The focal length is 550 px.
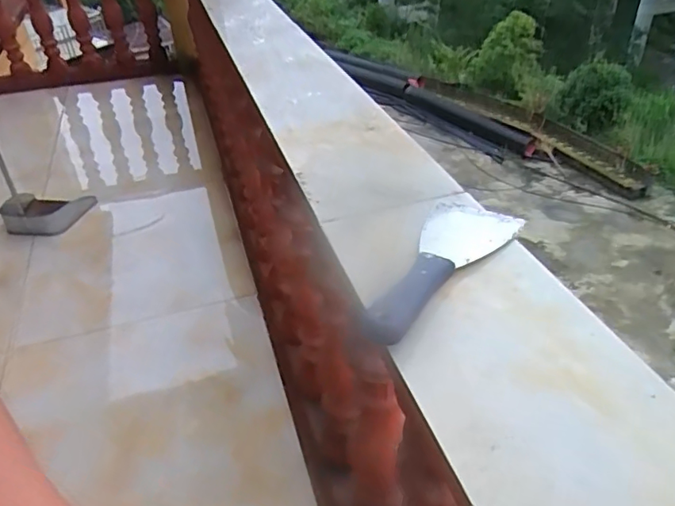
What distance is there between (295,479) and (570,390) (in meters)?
0.99

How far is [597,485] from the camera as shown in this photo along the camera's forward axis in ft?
1.04

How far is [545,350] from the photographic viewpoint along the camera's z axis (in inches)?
15.91

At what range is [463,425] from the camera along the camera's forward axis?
35.2cm

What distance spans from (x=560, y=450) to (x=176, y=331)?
4.877 feet

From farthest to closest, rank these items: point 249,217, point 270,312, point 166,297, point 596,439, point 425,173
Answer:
point 166,297 > point 249,217 > point 270,312 > point 425,173 > point 596,439

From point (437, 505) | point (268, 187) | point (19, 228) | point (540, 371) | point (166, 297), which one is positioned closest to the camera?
point (540, 371)

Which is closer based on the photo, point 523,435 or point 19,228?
point 523,435

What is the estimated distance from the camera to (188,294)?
2.30 m

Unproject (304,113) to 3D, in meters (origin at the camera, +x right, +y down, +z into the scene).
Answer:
(-0.048, -0.207, 0.820)

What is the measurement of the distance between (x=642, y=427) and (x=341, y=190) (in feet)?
1.25

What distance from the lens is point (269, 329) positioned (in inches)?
62.43

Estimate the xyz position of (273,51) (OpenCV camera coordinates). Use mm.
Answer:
(-127, -399, 1096)

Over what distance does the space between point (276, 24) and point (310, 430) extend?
952mm

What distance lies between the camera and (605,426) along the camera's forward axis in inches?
13.66

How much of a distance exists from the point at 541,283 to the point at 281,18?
3.541 ft

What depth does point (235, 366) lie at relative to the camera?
60.10 inches

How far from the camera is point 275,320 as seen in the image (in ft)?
5.21

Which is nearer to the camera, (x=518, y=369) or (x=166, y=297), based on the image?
(x=518, y=369)

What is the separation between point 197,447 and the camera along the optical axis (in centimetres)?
137.7

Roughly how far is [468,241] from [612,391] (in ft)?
0.60

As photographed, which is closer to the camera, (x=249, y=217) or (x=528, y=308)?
(x=528, y=308)

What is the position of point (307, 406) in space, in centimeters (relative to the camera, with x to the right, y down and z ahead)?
(-6.9, 35.3, 127.0)
